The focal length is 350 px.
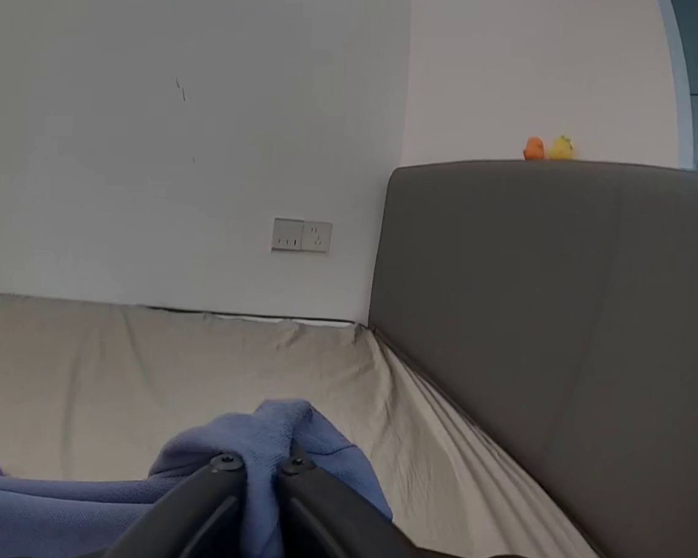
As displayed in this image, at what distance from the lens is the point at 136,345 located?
2.170 ft

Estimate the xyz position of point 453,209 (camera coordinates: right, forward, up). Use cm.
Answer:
(22.8, 73.2, 14.8)

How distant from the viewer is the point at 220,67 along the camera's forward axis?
814 mm

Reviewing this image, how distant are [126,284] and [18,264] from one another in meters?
0.369

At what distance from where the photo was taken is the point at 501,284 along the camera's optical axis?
0.589 m

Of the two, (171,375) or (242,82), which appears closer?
(171,375)

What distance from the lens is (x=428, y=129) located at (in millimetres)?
927

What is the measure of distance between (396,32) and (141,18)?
2.559ft

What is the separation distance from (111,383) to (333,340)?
562mm

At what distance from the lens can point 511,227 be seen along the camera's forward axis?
57.4 centimetres

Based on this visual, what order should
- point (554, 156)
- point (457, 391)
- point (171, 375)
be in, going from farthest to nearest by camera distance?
point (457, 391) > point (171, 375) > point (554, 156)

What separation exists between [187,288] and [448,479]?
82.0cm

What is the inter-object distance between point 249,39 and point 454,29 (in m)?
0.565

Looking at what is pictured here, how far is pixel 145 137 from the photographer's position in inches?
30.91

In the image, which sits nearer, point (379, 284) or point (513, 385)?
point (513, 385)

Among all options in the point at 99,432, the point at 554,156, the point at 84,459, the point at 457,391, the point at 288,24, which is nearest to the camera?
the point at 84,459

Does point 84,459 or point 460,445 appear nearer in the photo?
point 84,459

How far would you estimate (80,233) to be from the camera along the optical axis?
0.772m

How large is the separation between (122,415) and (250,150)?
0.747 meters

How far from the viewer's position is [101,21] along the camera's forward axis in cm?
63.9

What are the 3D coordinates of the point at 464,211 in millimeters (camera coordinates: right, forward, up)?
(241, 697, 136)

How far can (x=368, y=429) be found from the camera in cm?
56.4

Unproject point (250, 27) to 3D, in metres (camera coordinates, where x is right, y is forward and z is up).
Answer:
(-0.237, 0.812, 0.730)
